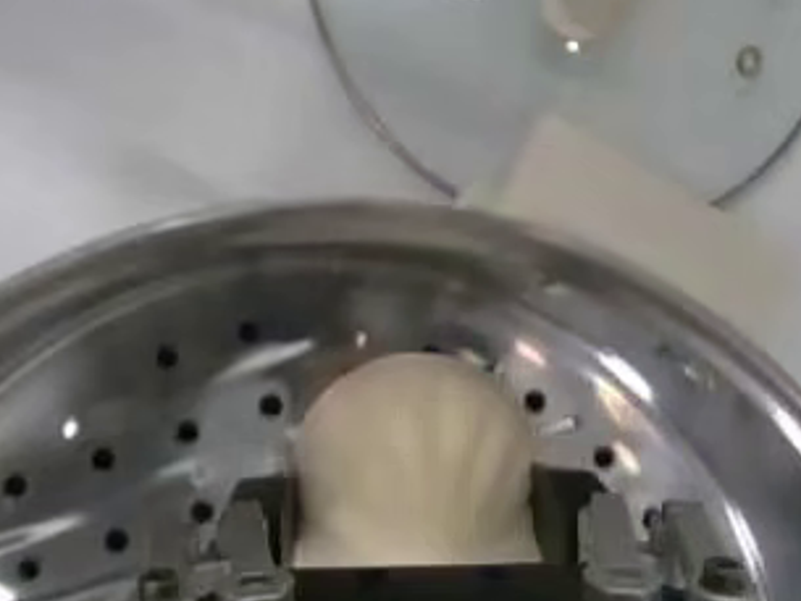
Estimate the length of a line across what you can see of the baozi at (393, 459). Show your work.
Physical size ≈ 6.3 cm
Edges: (298, 462), (534, 456)
Size in pixels = √((534 - 298)² + (462 - 456)²) = 236 px
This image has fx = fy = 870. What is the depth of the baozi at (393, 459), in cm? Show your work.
Depth = focal length · physical size / size in pixels = 870 · 6.3 / 236 = 23.2 cm
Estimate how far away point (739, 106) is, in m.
0.447
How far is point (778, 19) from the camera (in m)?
0.454
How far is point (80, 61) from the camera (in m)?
0.398
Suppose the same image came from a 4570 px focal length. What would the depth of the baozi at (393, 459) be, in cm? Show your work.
Depth = focal length · physical size / size in pixels = 4570 · 6.3 / 236 = 122.0 cm
